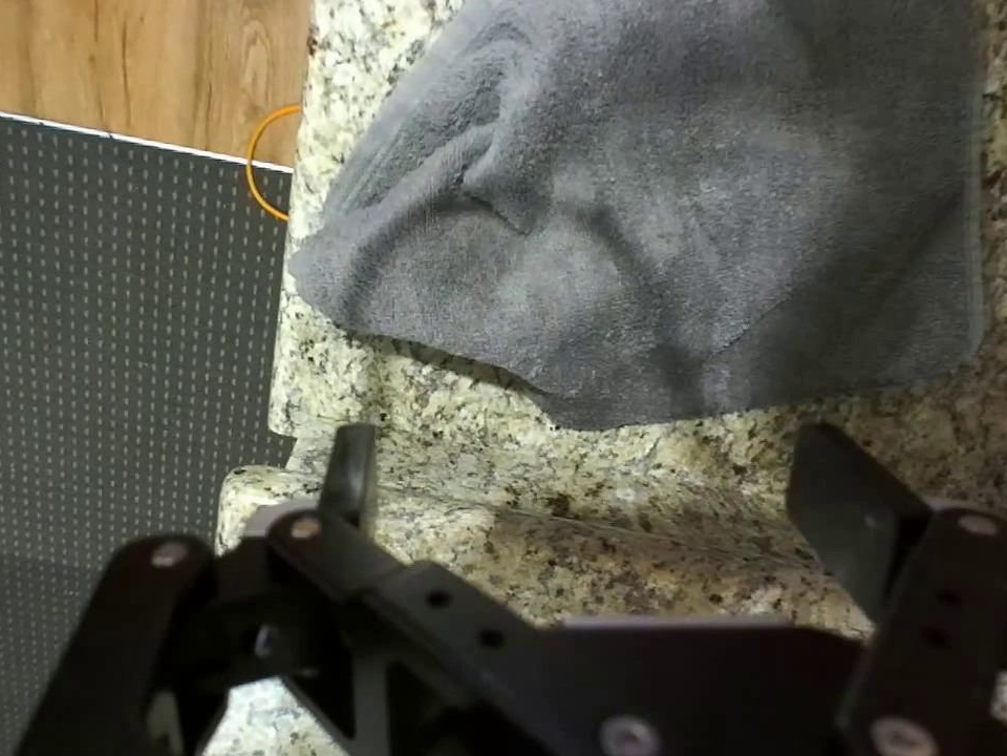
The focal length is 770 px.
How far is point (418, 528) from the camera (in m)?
0.43
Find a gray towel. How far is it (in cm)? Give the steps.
Pixel: (661, 231)
Edges: (324, 214), (978, 214)
Span in pixels = 978 - 324 = 654 px
Physical span ≈ 38.2 cm
Distance from the camera = focal length * physical span / span in pixels = 770 * 38.2 / 654 = 45.0 cm
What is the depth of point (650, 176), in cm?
42.2
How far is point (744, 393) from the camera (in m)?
0.50
